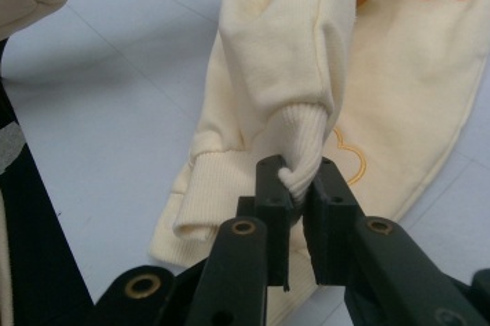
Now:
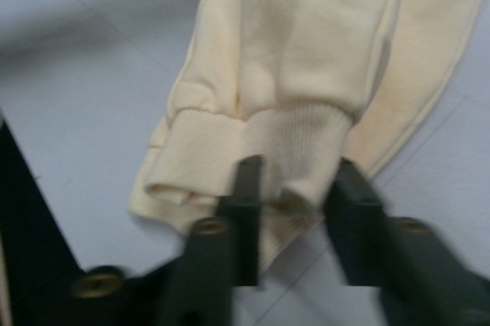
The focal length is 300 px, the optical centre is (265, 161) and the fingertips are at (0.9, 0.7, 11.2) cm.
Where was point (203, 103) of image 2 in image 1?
[213, 146]
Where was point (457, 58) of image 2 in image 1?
[463, 122]
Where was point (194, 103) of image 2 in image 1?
[207, 147]
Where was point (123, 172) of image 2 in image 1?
[143, 215]
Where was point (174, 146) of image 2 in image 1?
[195, 188]
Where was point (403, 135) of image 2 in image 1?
[413, 195]
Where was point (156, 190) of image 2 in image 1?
[184, 231]
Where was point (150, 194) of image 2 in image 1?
[179, 236]
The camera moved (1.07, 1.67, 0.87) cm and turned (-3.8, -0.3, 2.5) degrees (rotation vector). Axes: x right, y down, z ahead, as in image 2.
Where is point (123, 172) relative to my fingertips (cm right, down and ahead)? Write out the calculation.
In image 1: (143, 215)
Lens distortion: small
Corrected for the turn = (143, 215) rotated by (3.8, 0.3, -2.5) degrees = (148, 200)
Disparity in y = 200 - 172 = 28 px
Pixels from centre = 200 - 161 = 39 px
Depth = (focal length · move down - pixels from centre · move ahead) / disparity = (300 · 1.67 - 39 · 0.87) / 28 = (501 - 33.93) / 28 = 467.07 / 28 = 16.7 cm
Right of the camera = (x - centre x) · depth / focal length = (123 - 265) · 16.7 / 300 = -7.9 cm
Down from the camera = (y - centre y) · depth / focal length = (172 - 161) · 16.7 / 300 = 0.6 cm
Offset = (right, down, depth) - fingertips = (-7.9, 0.6, 16.7) - (0.9, 0.7, 11.2) = (-8.8, -0.1, 5.5) cm
If I closed now, would that point be between the fingertips? no
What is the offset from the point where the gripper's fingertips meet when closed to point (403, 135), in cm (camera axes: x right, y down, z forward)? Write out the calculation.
In image 1: (413, 195)
Lens distortion: small
Corrected for the turn = (413, 195) rotated by (3.8, 0.3, -2.5) degrees = (415, 169)
Disparity in y = 169 - 135 = 34 px
Pixels from centre = 169 - 161 = 8 px
Depth = (focal length · move down - pixels from centre · move ahead) / disparity = (300 · 1.67 - 8 · 0.87) / 34 = (501 - 6.96) / 34 = 494.04 / 34 = 14.5 cm
Right of the camera = (x - centre x) · depth / focal length = (403 - 265) · 14.5 / 300 = 6.7 cm
Down from the camera = (y - centre y) · depth / focal length = (135 - 161) · 14.5 / 300 = -1.3 cm
Offset = (right, down, depth) - fingertips = (6.7, -1.3, 14.5) - (0.9, 0.7, 11.2) = (5.8, -2.0, 3.3) cm
If I closed now, would that point be between the fingertips? no
